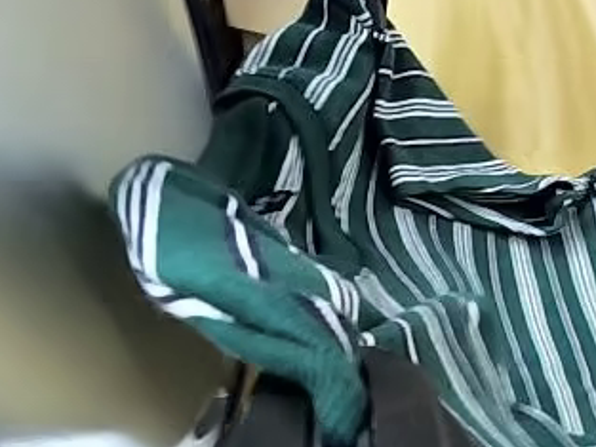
Query: How far is it from the surface at 568,40 over to the surface at 497,208?
Result: 24.6 cm
Query: How far is it from the surface at 423,213 over to the surface at 238,324?
Result: 27.1 cm
Query: How far is it from the surface at 330,331 over to the surface at 522,61?
Result: 46.2 cm
Query: Find the depth of the surface at 522,61.
Result: 47.6 cm
Query: what depth is the surface at 497,208 at
Result: 32.5 cm
Query: What distance separates the surface at 568,40 from the camera?
Result: 49.1 cm
